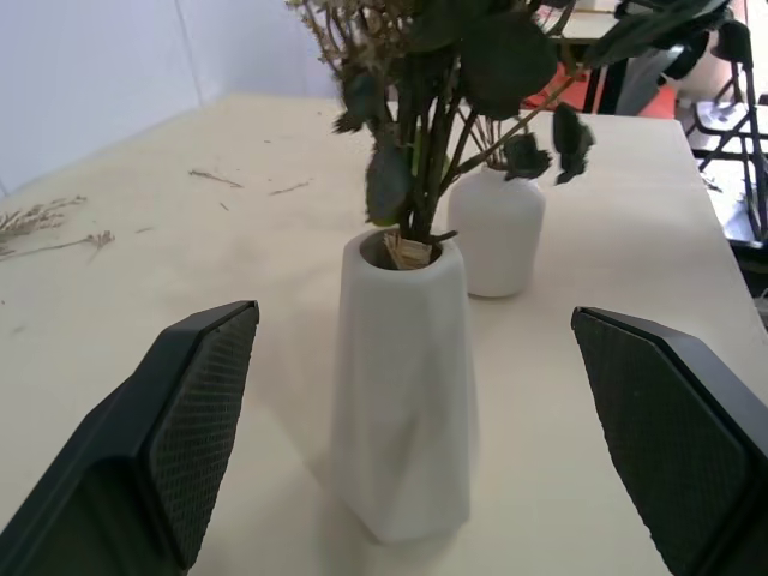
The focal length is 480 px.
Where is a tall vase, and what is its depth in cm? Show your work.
Pixel: (402, 384)
Edge pixels: (335, 383), (476, 390)
Span in the image = √((476 - 335)² + (390 - 383)²) = 141 px
Real span ≈ 5.7 cm
Distance from the camera = focal length × real span / span in the image = 480 × 5.7 / 141 = 19.4 cm
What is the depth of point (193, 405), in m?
0.070
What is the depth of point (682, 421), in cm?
6.8
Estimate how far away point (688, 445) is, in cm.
6.7
